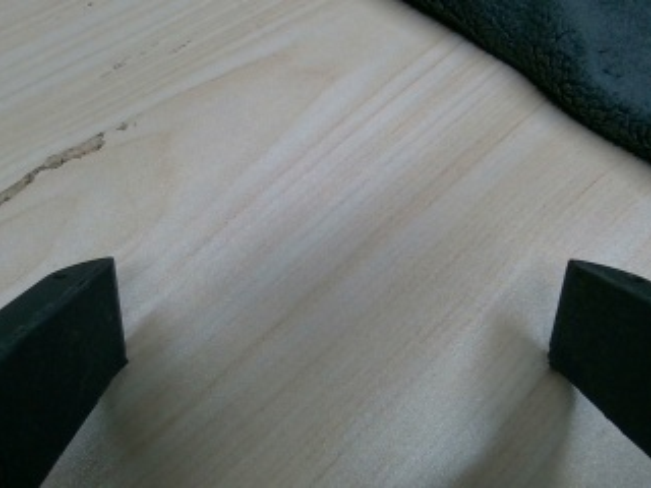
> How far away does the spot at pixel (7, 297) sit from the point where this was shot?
9.7 cm.
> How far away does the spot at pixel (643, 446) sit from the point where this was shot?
7.1 cm.
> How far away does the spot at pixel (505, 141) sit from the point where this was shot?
12.8 cm.
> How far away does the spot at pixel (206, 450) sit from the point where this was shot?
8.7 cm.
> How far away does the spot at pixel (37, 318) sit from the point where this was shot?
5.9 cm.
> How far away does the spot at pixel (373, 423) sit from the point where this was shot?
9.2 cm.
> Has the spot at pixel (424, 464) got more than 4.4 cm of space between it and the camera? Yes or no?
Yes.
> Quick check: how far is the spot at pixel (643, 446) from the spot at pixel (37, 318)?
9.3 cm.
